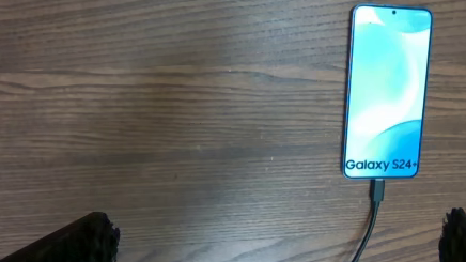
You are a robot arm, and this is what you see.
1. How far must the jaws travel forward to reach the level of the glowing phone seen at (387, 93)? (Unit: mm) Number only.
220
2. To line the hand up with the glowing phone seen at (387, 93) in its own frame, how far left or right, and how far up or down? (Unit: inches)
right by 3.7 / down by 2.1
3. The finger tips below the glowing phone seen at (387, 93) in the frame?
yes
